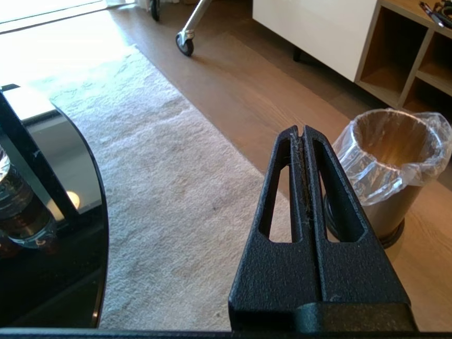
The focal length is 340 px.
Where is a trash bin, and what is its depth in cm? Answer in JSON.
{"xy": [392, 146], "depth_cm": 86.4}
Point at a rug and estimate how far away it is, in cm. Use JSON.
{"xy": [181, 181], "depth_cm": 101.5}
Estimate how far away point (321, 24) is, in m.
1.235
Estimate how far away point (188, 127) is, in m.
1.178
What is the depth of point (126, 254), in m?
0.850
